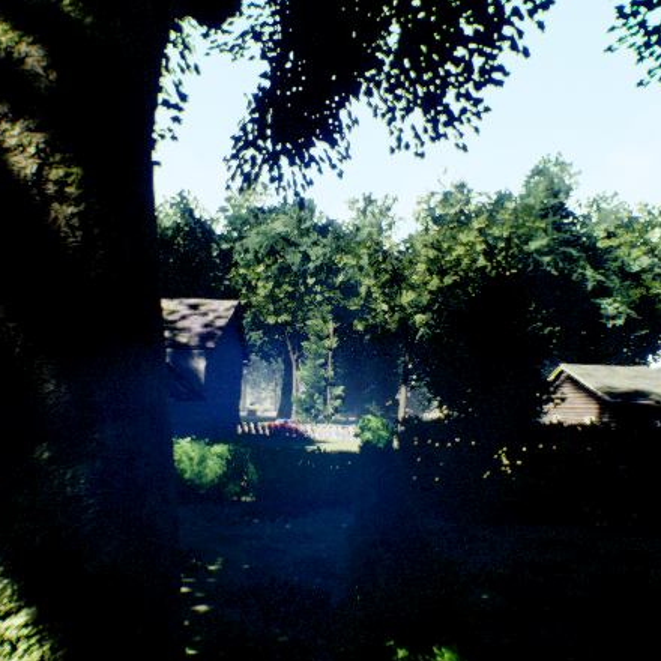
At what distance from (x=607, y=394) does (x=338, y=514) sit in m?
17.5

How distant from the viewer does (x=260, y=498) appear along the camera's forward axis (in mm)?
17447

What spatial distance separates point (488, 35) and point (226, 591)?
14222 mm

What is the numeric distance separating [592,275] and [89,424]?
253 ft

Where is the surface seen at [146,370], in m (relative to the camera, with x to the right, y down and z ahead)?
(-0.96, 0.21, 2.48)

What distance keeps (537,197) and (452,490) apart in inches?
2388

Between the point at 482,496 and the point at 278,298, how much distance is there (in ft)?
187

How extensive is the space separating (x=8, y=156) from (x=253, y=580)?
9.39 meters

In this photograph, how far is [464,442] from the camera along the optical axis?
15517 mm

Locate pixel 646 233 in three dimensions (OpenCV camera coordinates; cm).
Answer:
(2754, -841, 4312)

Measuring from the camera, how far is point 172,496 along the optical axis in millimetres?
2679

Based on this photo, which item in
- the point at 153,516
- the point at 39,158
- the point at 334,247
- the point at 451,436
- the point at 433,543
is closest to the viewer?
the point at 39,158

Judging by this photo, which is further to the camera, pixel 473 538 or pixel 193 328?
pixel 193 328

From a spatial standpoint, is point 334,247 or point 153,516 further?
point 334,247

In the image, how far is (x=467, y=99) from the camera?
43.8ft

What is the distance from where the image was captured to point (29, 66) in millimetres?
2170

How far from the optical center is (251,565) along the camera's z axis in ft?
33.9

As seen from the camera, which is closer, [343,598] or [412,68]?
[343,598]

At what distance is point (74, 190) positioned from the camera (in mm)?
2189

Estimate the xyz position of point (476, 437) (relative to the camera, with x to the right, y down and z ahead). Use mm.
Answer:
(4594, 3400, 15304)

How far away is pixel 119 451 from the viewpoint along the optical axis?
220 cm

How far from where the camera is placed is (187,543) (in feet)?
38.2

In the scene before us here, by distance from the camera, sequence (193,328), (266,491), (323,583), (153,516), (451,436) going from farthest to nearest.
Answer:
(193,328) → (451,436) → (266,491) → (323,583) → (153,516)
